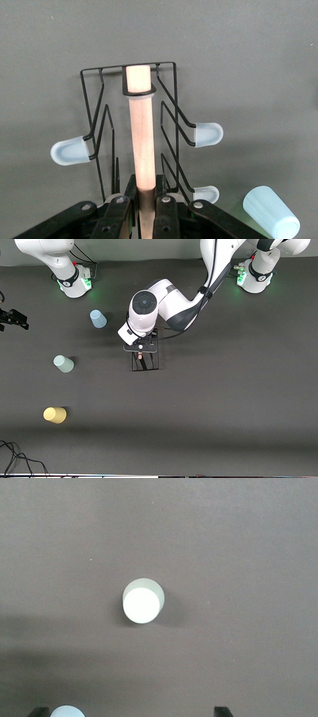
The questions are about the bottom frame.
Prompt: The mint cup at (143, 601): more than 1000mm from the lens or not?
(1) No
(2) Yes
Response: 1

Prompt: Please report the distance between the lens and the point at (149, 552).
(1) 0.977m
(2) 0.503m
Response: 2

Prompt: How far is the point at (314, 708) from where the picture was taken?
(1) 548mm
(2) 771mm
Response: 1

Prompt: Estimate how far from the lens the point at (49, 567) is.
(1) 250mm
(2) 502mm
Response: 2

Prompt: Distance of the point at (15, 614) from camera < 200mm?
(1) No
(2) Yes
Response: 1

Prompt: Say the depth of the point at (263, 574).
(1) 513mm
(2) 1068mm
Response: 1

